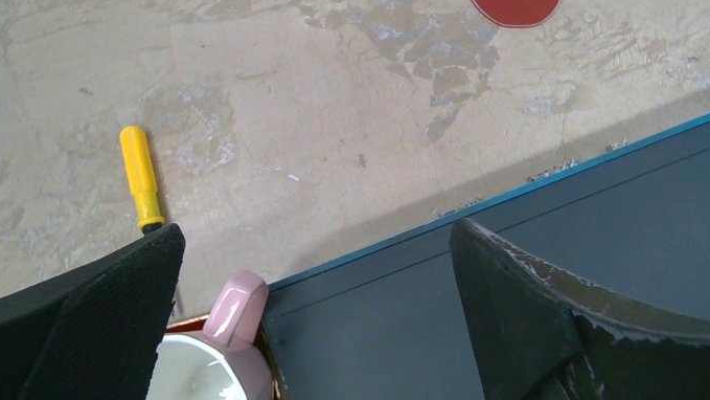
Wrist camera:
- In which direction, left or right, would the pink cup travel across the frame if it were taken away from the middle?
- Left
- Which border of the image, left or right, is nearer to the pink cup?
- Left
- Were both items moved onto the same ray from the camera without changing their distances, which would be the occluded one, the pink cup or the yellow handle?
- The yellow handle
